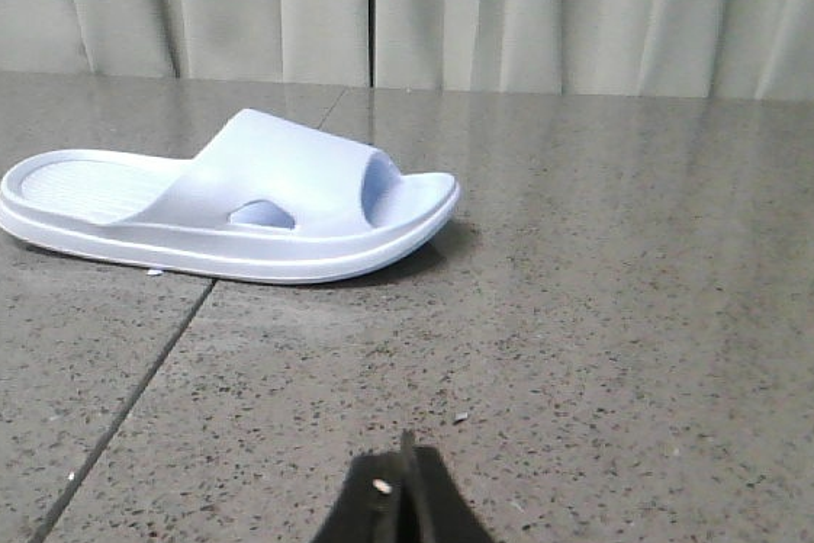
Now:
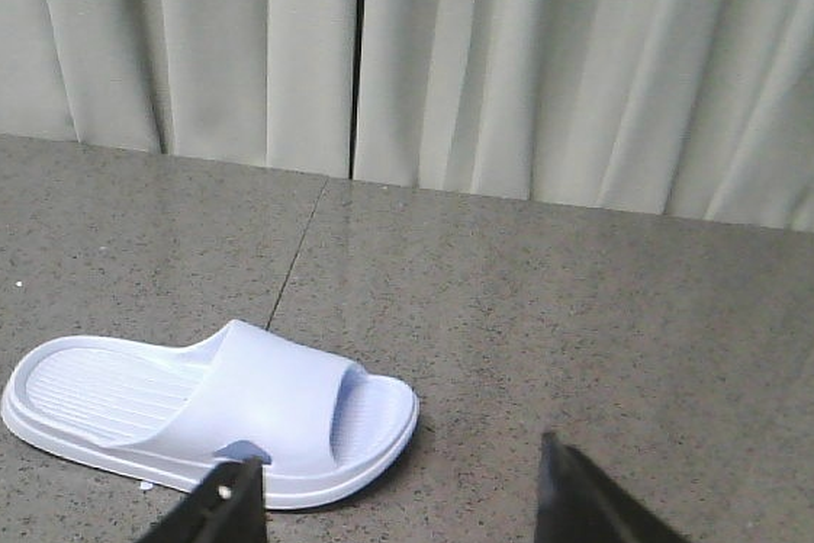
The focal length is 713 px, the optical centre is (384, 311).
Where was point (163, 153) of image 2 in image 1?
[177, 77]
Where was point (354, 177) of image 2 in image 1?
[376, 85]
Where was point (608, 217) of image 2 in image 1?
[650, 100]
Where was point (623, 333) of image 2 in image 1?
[683, 167]
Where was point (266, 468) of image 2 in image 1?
[288, 232]
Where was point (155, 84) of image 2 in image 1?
[167, 3]
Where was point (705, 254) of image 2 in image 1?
[762, 120]
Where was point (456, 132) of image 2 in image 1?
[480, 23]
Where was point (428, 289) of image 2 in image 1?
[462, 147]
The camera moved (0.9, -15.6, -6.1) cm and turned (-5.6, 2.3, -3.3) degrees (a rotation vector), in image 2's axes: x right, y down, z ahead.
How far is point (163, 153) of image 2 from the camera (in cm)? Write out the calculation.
Match in image 1: (177, 77)
Lens distortion: small
Corrected for the turn = (177, 77) rotated by (5.6, -2.3, 3.3) degrees = (153, -20)
Shift in y = -20 - 153 = -173 px
Pixels from centre = -20 - 311 = -331 px
Depth = (focal length * move down - pixels from centre * move ahead) / shift = (713 * (-15.6) - (-331) * (-6.1)) / (-173) = (-11122.8 - 2019.1) / (-173) = -13141.9 / (-173) = 76.0 cm
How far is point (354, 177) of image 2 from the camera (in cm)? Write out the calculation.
Match in image 1: (376, 85)
Lens distortion: small
Corrected for the turn = (376, 85) rotated by (5.6, -2.3, 3.3) degrees = (362, 4)
Shift in y = 4 - 177 = -173 px
Pixels from centre = 4 - 311 = -307 px
Depth = (focal length * move down - pixels from centre * move ahead) / shift = (713 * (-15.6) - (-307) * (-6.1)) / (-173) = (-11122.8 - 1872.7) / (-173) = -12995.5 / (-173) = 75.1 cm
